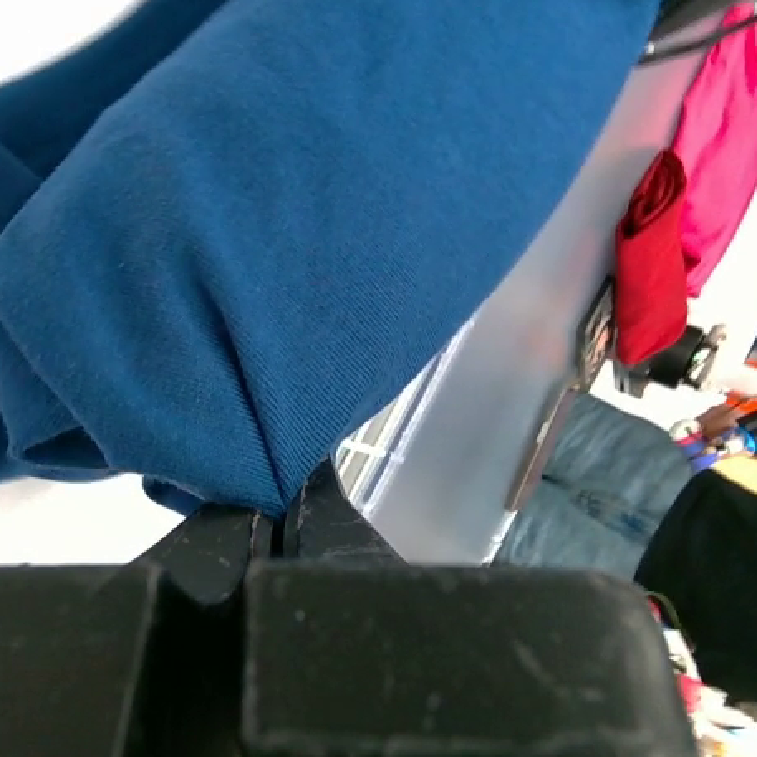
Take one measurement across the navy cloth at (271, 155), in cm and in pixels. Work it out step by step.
Real size ≈ 8.2 cm
Opposite edges: (167, 59), (457, 327)
Size in pixels = √((457 - 167)² + (327 - 59)²) = 395 px
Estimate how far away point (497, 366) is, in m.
0.52
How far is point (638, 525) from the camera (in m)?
0.99
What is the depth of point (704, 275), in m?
0.82
